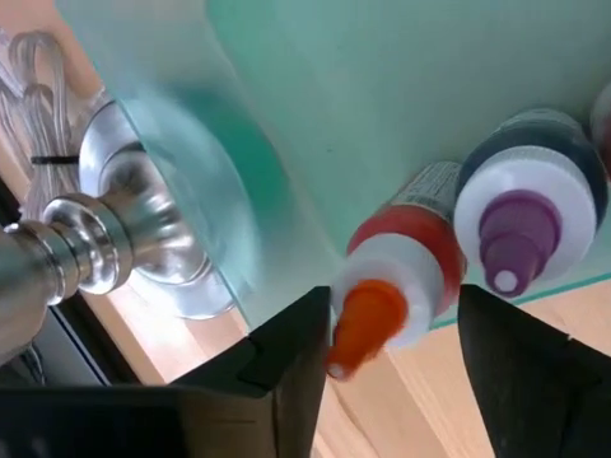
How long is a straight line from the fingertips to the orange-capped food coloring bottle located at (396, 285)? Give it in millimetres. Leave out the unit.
11

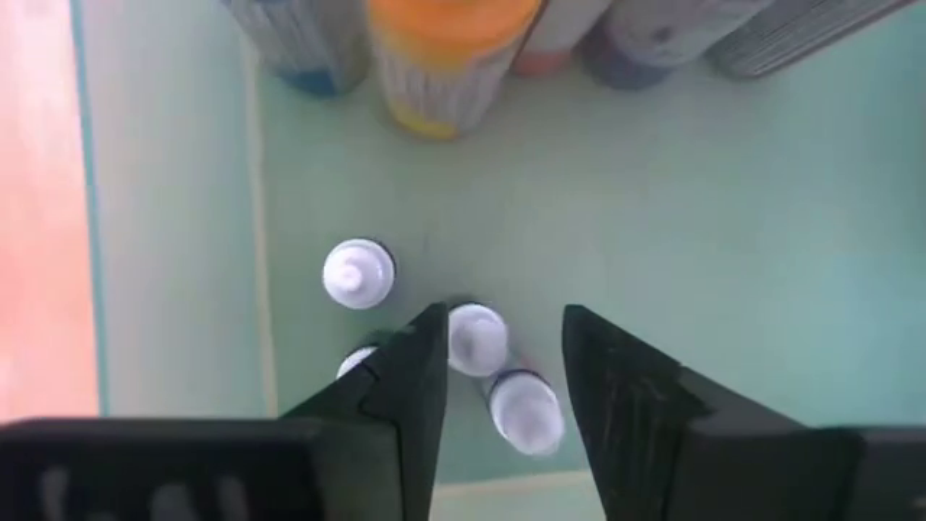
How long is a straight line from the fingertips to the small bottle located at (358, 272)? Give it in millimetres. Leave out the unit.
38

